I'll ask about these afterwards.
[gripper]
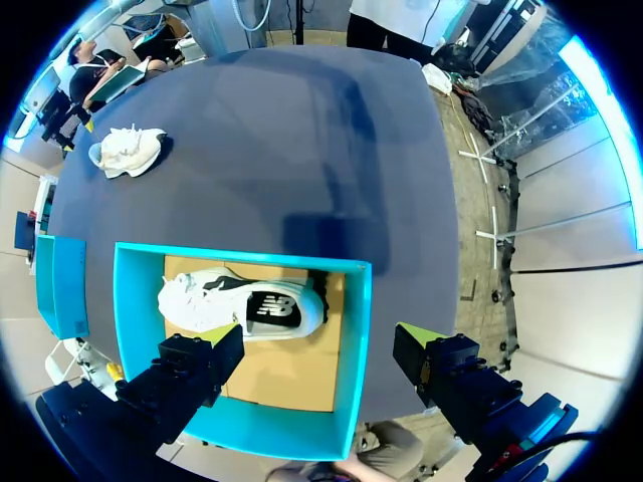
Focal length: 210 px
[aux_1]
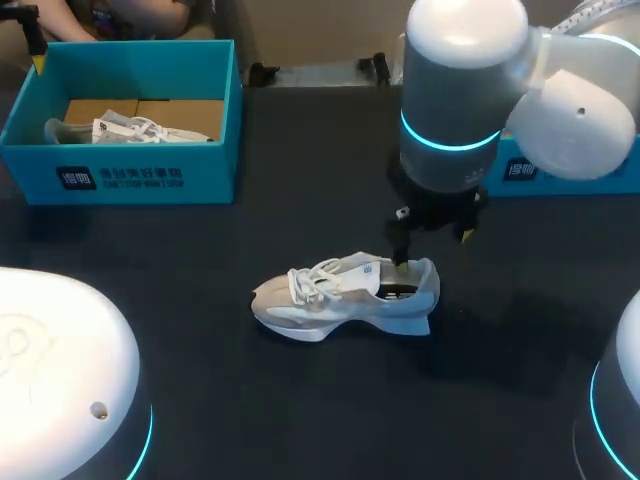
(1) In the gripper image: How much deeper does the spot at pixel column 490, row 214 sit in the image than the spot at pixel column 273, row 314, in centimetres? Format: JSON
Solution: {"result_cm": 90}
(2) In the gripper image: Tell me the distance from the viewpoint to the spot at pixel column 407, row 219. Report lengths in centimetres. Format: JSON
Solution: {"result_cm": 37}
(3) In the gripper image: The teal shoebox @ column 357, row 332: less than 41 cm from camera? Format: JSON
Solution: {"result": true}
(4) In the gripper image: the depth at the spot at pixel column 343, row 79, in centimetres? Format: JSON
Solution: {"result_cm": 41}
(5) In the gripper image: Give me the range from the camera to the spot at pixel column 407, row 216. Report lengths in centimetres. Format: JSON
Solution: {"result_cm": 37}
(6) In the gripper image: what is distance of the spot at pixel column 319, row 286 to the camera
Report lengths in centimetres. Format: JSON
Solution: {"result_cm": 35}
